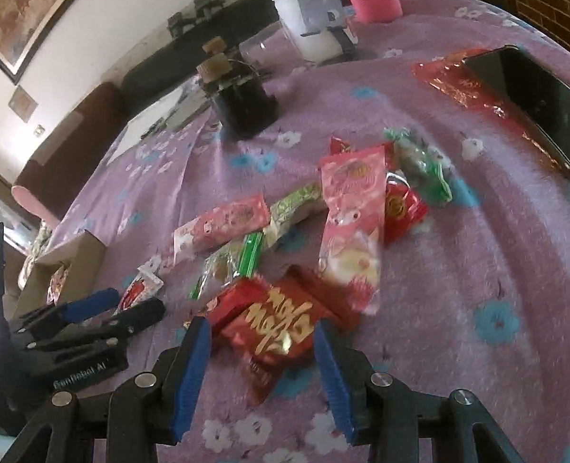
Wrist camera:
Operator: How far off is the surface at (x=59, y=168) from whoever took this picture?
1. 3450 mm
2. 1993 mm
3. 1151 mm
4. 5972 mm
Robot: 3
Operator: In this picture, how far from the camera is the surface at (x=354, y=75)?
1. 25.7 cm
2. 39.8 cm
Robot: 1
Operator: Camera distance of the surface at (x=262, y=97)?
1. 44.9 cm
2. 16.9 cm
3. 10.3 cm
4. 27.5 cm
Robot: 4
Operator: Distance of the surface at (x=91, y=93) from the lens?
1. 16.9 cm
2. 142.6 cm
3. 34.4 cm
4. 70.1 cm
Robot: 2
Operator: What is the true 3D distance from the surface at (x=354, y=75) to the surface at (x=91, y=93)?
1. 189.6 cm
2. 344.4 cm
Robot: 1
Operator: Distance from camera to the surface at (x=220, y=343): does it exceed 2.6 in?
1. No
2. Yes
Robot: 2
